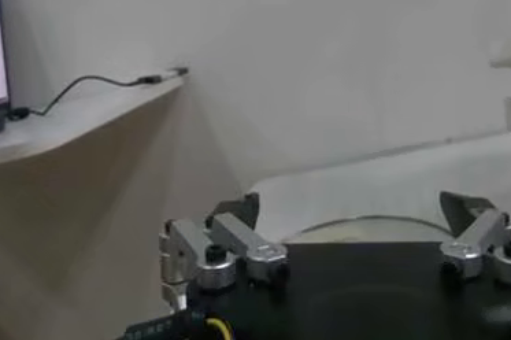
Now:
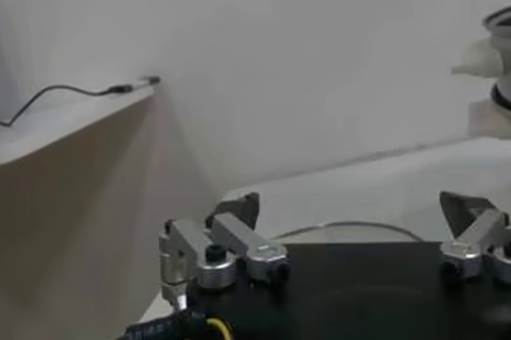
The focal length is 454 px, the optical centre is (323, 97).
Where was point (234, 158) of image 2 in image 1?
[261, 149]
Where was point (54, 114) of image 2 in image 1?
[86, 104]
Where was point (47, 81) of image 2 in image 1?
[79, 71]
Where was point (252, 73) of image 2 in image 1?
[280, 64]
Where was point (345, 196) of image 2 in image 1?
[374, 189]
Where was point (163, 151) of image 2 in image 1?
[191, 141]
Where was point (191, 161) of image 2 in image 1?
[218, 151]
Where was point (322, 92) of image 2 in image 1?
[350, 84]
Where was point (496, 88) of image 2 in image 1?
out of view
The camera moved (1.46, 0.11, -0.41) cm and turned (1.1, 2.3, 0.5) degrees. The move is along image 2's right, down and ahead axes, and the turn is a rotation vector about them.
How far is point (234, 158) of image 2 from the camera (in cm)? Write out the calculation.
Match in image 1: (261, 149)
Lens distortion: small
Without the rotation = (261, 149) rotated by (-1.1, -2.3, -0.5) degrees = (243, 159)
Parallax in x = 243 − 234 = 9 px, too small to triangulate
Depth by eye ≈ 79.8 cm
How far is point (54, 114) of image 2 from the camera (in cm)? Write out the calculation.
Match in image 1: (86, 104)
Lens distortion: small
Without the rotation = (86, 104) rotated by (-1.1, -2.3, -0.5) degrees = (62, 115)
Parallax in x = 62 − 54 = 8 px, too small to triangulate
Depth by eye ≈ 65.2 cm
